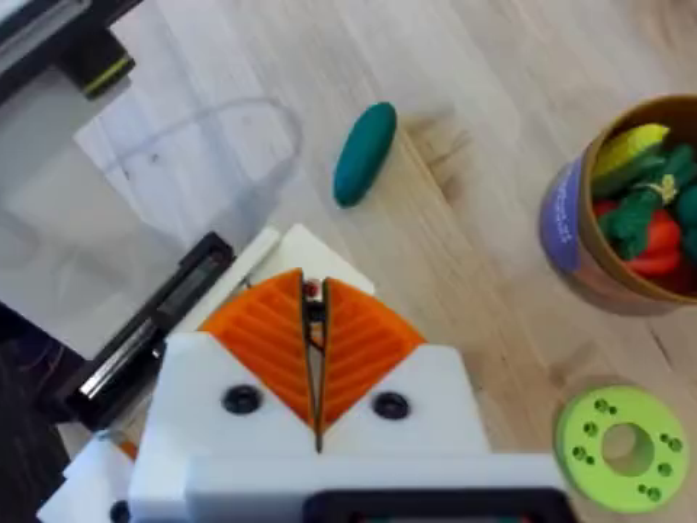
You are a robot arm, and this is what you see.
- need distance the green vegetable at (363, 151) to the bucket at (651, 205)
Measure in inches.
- About 7.9 in
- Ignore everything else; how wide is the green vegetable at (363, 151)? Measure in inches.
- About 1.3 in
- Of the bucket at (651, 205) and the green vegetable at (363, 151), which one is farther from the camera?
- The green vegetable
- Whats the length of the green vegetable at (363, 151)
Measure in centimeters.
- About 9.2 cm
